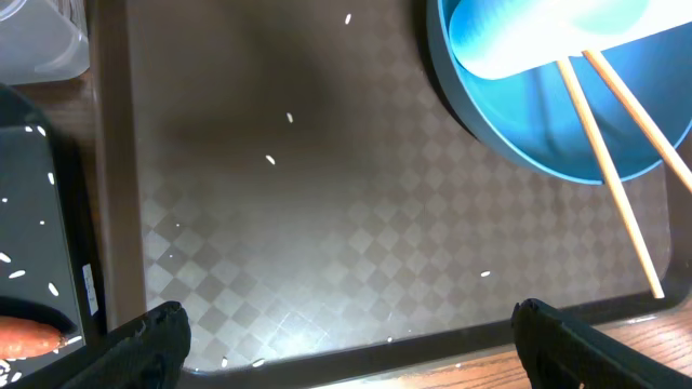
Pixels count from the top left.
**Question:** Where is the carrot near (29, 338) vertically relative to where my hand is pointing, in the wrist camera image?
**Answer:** 5.6cm down

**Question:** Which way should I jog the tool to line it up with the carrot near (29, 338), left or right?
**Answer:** left

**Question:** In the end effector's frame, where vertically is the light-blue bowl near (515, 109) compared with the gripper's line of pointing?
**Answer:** 1.8cm up

